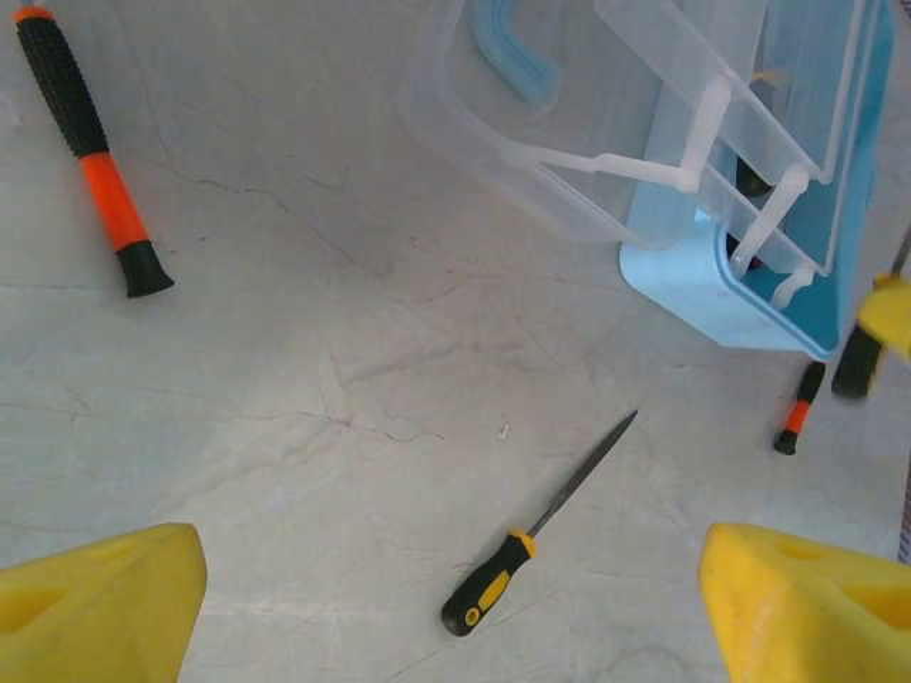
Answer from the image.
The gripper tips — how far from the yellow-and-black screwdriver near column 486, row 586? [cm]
The fingertips are 20 cm from the yellow-and-black screwdriver near column 486, row 586.
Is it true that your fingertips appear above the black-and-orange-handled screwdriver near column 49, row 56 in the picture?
No.
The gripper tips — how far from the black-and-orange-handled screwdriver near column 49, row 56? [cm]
The fingertips are 20 cm from the black-and-orange-handled screwdriver near column 49, row 56.
